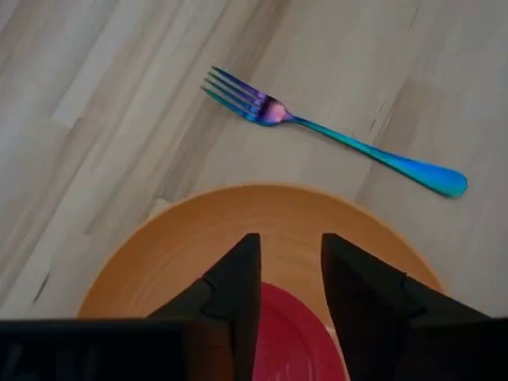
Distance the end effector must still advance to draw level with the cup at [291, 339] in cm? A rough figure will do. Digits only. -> 8
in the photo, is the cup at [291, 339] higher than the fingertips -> no
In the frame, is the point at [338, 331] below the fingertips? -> yes
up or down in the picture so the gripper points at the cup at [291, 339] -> down
